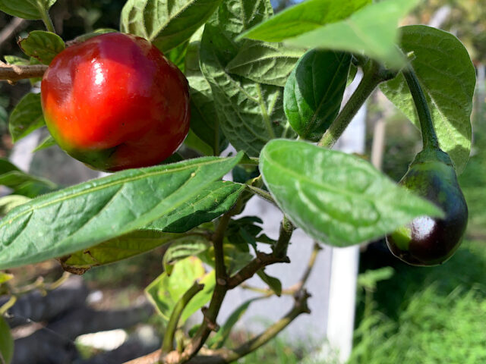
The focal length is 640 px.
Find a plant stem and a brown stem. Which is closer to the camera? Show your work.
Plant stem: at (356, 101), depth ≈ 17.7 cm
Brown stem: at (254, 268), depth ≈ 22.0 cm
Comparison: 17.7 < 22.0
Closer: plant stem
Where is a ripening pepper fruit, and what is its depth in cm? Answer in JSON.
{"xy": [115, 102], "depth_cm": 18.3}
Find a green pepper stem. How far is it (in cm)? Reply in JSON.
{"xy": [421, 110], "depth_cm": 18.0}
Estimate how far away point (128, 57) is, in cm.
18.7
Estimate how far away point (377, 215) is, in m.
0.128
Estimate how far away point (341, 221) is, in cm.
13.1
